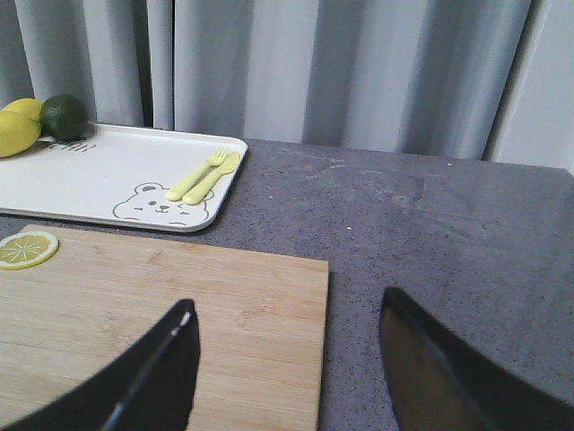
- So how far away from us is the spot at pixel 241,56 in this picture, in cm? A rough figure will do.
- about 74 cm
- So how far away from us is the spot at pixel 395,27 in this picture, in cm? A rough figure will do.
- about 66 cm
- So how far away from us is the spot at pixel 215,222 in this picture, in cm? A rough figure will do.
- about 53 cm
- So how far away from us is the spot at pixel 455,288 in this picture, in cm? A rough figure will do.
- about 45 cm
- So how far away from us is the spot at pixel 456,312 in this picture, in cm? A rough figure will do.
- about 43 cm
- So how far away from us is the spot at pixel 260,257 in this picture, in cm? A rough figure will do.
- about 45 cm
